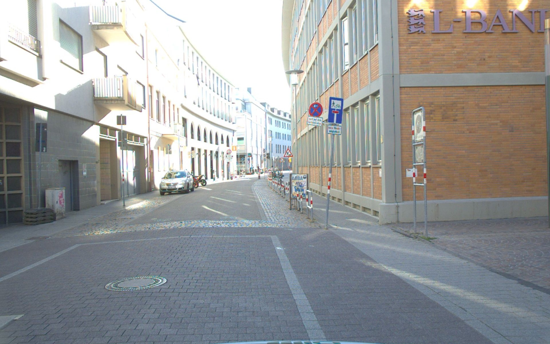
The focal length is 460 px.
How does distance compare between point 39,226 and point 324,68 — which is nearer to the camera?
point 39,226

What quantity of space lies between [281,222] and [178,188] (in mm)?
16586

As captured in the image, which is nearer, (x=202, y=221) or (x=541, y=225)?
(x=541, y=225)

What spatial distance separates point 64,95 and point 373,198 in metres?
11.6

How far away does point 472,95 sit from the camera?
1243 centimetres

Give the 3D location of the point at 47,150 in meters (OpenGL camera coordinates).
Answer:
(-7.85, 0.62, -15.67)

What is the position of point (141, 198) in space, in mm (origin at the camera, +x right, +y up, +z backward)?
(-7651, -1554, -25700)

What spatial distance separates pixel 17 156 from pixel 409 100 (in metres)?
11.9

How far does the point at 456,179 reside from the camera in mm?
12141

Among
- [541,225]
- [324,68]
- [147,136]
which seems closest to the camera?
[541,225]

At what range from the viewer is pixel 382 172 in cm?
1250

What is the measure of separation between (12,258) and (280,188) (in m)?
17.0

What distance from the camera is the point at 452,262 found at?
7.35 m

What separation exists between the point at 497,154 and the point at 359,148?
15.1 ft

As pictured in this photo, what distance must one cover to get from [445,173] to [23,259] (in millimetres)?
10092

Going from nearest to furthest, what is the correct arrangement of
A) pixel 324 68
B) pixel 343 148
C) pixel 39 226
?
pixel 39 226, pixel 343 148, pixel 324 68

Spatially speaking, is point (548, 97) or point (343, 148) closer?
point (548, 97)

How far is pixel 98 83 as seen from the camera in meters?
20.2

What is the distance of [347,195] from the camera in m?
17.0

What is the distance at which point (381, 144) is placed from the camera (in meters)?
12.8

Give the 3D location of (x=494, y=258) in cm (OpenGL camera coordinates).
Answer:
(346, -137, -744)

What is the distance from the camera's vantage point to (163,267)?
23.4ft

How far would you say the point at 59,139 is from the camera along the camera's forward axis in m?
16.6
